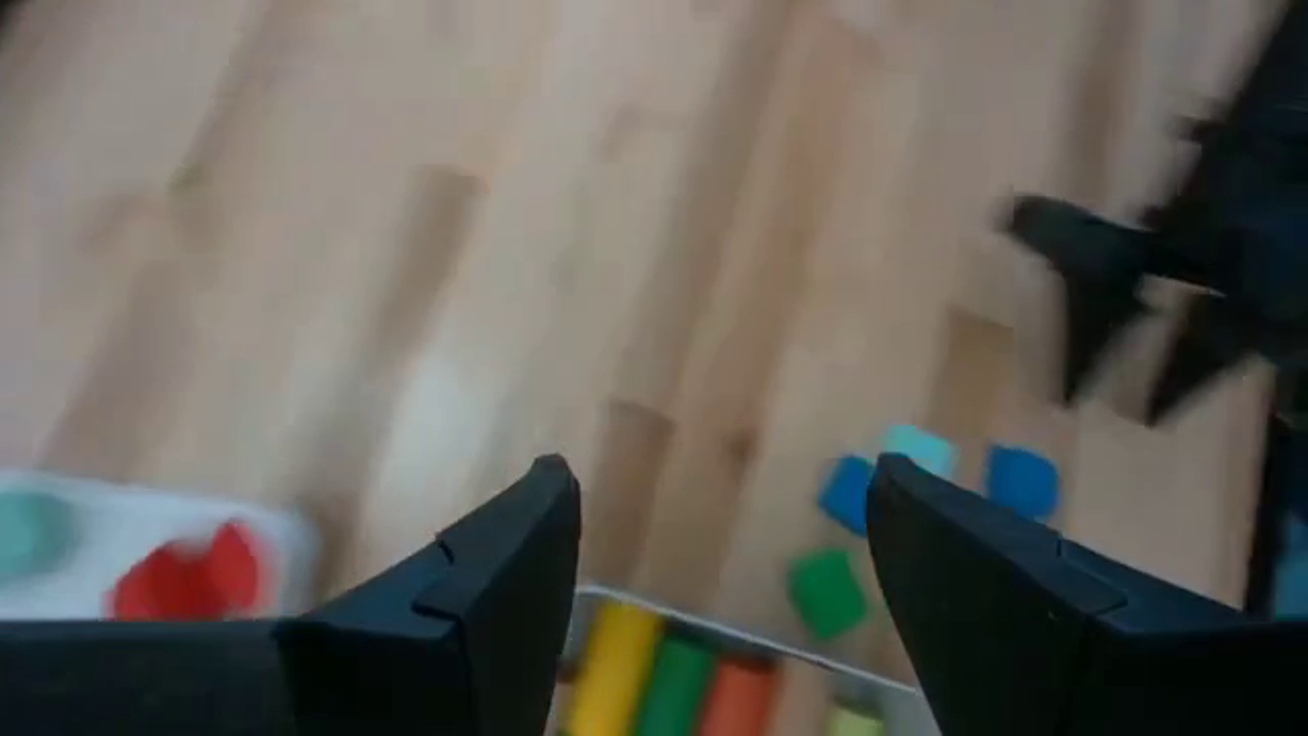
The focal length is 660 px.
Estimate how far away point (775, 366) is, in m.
0.356
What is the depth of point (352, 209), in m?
0.322
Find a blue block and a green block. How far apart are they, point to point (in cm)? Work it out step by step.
Blue block: at (843, 501), depth ≈ 33.4 cm
Green block: at (828, 600), depth ≈ 32.4 cm
Offset across the image ≈ 4.7 cm
Depth offset = 33.4 - 32.4 = 1.0 cm
Straight-line distance = sqrt(offset across the image^2 + depth offset^2) = sqrt(4.7^2 + 1.0^2) = 4.8 cm
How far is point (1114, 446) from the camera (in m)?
0.392
